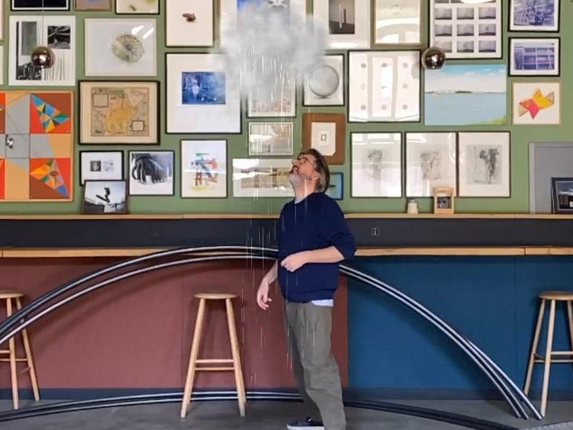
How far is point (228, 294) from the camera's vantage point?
184 inches

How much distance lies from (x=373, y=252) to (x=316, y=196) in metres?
1.04

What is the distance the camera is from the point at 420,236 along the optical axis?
5.03 m

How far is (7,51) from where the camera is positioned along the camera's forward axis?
5084 mm

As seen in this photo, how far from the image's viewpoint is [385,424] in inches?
173

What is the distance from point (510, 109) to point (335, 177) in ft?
4.29

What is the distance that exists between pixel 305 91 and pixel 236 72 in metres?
0.50

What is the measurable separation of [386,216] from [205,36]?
5.79ft

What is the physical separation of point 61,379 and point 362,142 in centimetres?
263

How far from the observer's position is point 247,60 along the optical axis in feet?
16.9

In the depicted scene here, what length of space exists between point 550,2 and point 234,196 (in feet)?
8.47

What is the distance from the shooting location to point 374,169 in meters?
5.16

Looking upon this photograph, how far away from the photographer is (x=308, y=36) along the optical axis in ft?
16.9

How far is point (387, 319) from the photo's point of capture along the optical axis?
16.5 feet

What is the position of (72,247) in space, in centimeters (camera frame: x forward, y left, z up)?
(487, 143, -22)

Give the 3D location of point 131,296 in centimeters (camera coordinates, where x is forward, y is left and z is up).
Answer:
(497, 105, -56)

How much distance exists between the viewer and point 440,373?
5.05 meters

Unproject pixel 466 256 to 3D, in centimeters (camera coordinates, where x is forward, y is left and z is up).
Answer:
(506, -123, -28)
